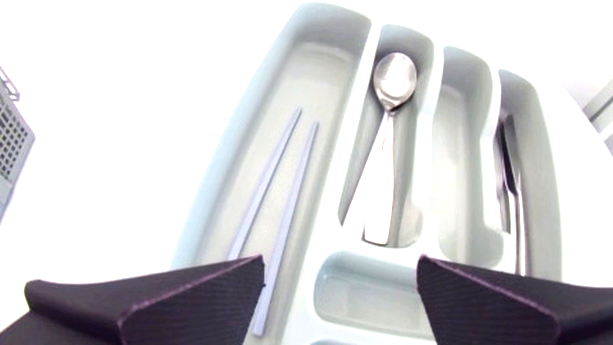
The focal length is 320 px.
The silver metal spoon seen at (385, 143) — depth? 259 millimetres.
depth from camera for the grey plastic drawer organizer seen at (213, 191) 211 millimetres.
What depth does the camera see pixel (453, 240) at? 228 millimetres.
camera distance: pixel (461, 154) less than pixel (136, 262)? No.
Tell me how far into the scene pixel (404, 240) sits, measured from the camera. 192 millimetres.
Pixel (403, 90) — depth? 284 millimetres.
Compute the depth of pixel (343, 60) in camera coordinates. 317 millimetres.
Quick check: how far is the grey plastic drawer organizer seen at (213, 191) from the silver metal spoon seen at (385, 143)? 144 millimetres.
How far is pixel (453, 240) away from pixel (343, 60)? 210 millimetres.
